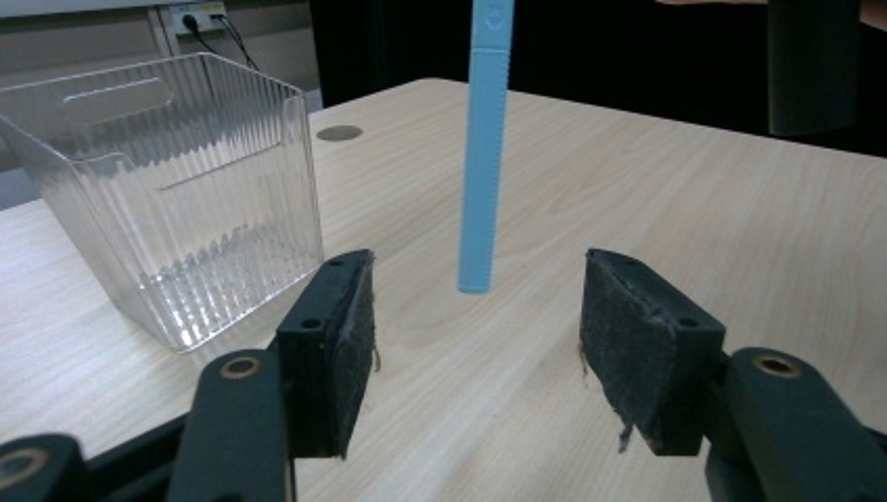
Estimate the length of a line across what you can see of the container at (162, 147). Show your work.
Actual size ≈ 14.3 cm
Opposite edges: (120, 67), (271, 296)
Size in pixels = √((271 - 120)² + (296 - 67)²) = 274 px
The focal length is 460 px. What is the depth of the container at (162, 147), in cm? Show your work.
Depth = focal length · actual size / size in pixels = 460 · 14.3 / 274 = 24.0 cm
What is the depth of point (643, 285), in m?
0.083
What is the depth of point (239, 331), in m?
0.238
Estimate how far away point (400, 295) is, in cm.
26.1
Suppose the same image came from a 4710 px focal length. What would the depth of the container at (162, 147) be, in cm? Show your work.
Depth = focal length · actual size / size in pixels = 4710 · 14.3 / 274 = 245.8 cm
